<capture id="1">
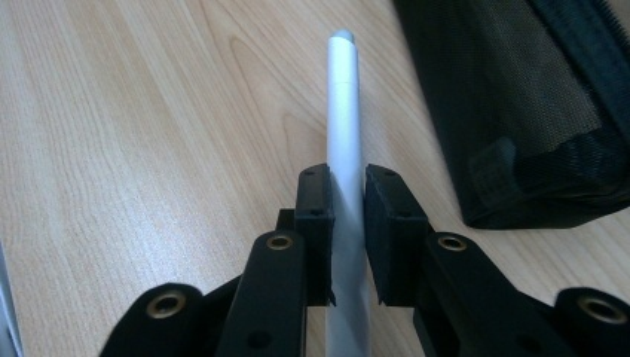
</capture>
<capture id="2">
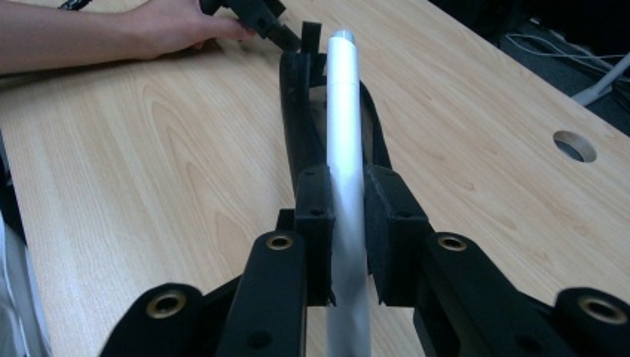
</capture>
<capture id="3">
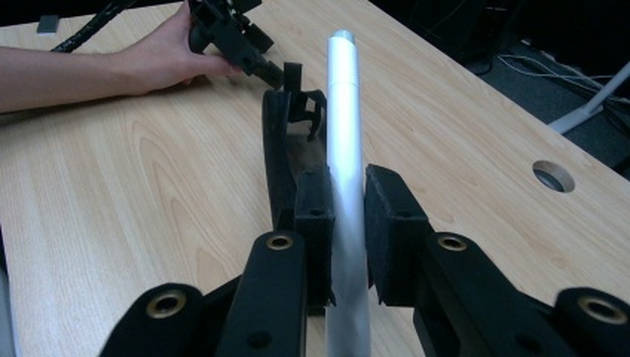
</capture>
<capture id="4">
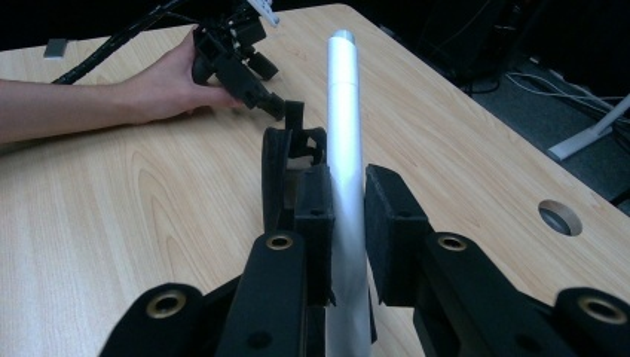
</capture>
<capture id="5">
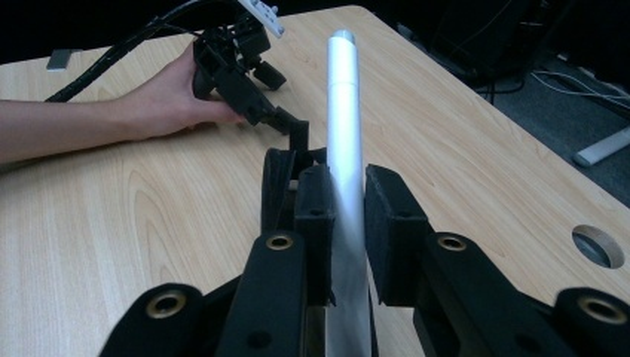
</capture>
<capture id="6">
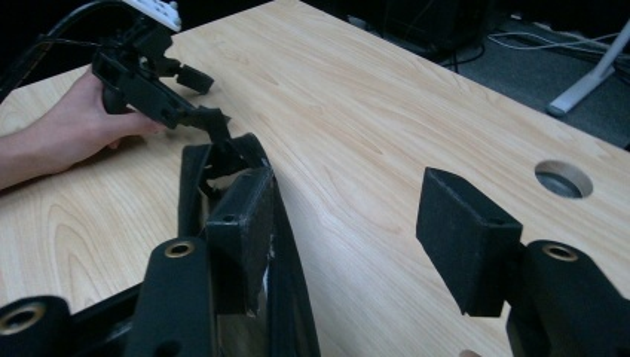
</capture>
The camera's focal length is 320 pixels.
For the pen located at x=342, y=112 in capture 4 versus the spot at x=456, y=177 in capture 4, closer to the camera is the pen located at x=342, y=112 in capture 4.
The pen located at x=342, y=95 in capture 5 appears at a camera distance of 13.7 cm.
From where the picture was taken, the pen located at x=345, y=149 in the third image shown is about 12.1 cm away.
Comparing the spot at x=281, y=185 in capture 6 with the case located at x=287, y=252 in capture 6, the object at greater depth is the spot at x=281, y=185 in capture 6.
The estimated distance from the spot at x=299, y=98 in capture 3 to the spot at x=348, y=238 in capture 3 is 25.6 cm.
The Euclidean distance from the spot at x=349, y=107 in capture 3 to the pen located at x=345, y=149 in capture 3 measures 2.3 cm.
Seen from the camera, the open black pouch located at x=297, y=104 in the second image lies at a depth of 26.6 cm.
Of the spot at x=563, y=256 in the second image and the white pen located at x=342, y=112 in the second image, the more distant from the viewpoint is the spot at x=563, y=256 in the second image.
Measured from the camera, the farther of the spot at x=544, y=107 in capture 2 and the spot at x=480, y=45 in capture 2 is the spot at x=480, y=45 in capture 2.
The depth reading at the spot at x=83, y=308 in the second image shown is 21.3 cm.
